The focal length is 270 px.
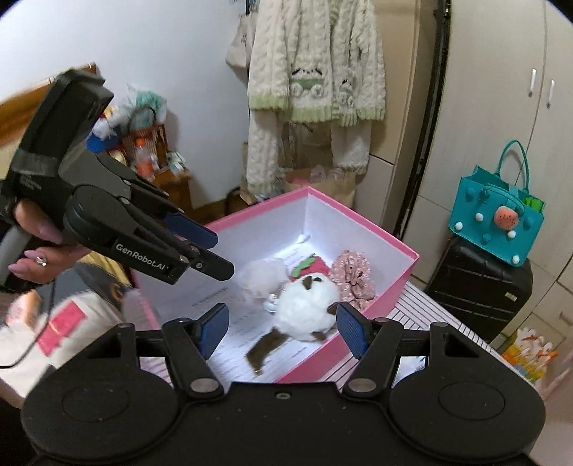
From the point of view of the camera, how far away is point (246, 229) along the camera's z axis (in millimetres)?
362

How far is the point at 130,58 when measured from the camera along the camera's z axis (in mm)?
807

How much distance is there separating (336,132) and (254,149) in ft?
1.306

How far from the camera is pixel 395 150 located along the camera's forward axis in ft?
3.355

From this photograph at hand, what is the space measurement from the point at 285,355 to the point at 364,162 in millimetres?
1048

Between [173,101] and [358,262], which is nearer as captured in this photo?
[358,262]

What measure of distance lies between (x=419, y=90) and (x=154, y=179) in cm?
112.7

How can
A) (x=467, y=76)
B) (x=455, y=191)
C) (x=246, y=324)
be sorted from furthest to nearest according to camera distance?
(x=455, y=191) → (x=467, y=76) → (x=246, y=324)

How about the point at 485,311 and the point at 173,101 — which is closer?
the point at 485,311

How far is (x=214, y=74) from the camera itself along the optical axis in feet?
3.608

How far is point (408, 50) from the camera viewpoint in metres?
0.733

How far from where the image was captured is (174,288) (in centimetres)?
32.8

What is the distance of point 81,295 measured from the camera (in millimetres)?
592

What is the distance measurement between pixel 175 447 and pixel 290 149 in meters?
1.483

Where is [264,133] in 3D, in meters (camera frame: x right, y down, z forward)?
(-0.061, -0.390, 0.847)

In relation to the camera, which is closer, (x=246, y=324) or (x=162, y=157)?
(x=246, y=324)

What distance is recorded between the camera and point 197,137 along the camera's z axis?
49.54 inches

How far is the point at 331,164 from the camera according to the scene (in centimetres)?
126.6

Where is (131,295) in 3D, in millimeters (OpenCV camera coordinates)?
(-232, 73, 360)

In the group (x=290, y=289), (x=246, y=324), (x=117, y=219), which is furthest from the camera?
(x=246, y=324)

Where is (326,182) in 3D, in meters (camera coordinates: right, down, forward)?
(0.179, -0.264, 1.049)

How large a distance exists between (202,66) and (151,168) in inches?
23.43

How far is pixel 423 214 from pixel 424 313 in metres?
0.724
